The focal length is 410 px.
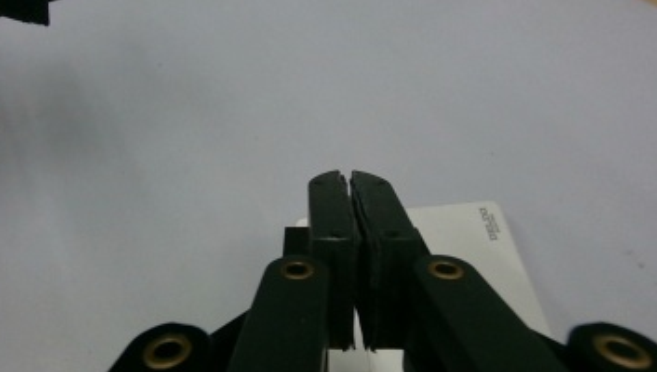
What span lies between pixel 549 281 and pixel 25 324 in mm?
226

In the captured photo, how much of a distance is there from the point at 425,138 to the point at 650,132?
11.8cm

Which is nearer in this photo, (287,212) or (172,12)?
(287,212)

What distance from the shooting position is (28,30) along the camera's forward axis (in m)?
0.294

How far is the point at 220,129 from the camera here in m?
0.231

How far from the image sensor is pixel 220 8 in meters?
0.301

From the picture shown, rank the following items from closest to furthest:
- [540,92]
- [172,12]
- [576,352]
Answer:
[576,352]
[540,92]
[172,12]

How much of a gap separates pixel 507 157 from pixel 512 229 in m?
0.043

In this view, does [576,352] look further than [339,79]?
No

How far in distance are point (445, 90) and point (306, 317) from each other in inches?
8.41

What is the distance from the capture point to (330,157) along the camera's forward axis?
21.7 cm

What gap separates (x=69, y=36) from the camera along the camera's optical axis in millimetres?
288

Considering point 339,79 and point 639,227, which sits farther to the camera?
point 339,79

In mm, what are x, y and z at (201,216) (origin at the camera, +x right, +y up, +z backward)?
(-63, -15, -198)

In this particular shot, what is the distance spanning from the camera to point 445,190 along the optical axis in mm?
203

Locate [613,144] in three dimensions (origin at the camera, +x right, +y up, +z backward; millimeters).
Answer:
(149, 22, -217)

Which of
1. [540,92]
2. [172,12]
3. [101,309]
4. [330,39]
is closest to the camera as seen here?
[101,309]

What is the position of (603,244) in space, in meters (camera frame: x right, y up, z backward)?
(0.122, -0.026, -0.185)

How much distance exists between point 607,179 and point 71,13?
37.7 cm

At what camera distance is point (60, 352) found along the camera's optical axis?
163 mm

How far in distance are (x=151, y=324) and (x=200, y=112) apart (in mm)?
125

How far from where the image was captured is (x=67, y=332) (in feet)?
0.550

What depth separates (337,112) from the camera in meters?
0.236
